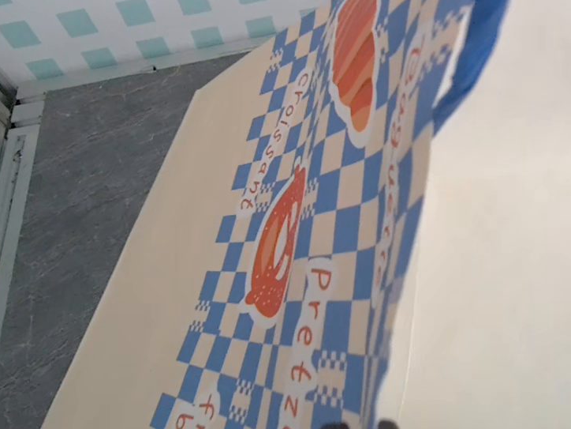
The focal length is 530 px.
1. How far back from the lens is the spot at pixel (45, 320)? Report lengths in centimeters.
I'd estimate 46.2 centimeters.
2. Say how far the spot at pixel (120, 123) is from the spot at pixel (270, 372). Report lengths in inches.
I get 17.0 inches.
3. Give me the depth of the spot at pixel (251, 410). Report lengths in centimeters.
Somewhere near 15.9 centimeters.
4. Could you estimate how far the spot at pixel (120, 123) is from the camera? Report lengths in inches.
21.3 inches, roughly.
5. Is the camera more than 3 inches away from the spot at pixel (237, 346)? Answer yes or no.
Yes
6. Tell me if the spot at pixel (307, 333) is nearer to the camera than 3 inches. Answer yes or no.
No
